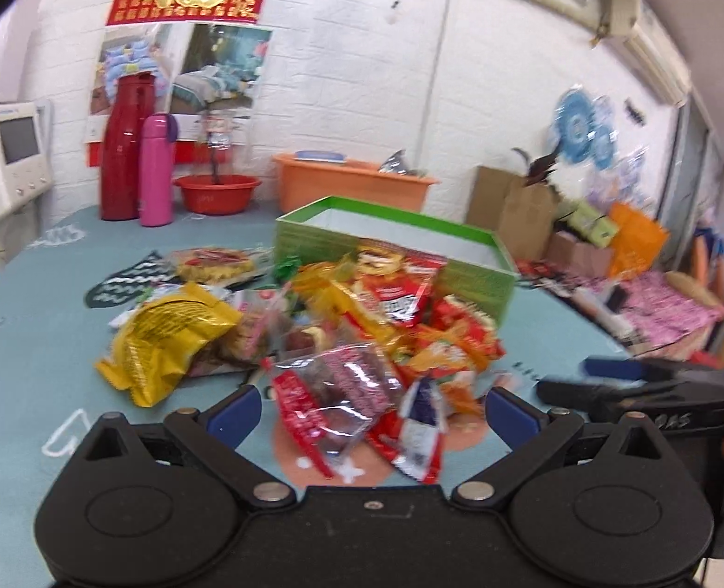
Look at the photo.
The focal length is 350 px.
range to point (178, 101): 58.6 centimetres.
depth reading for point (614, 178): 123.2 centimetres.
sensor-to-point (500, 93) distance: 87.1 centimetres.
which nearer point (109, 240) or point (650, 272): Point (109, 240).
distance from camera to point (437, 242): 55.5 centimetres.
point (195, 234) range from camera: 50.9 centimetres.
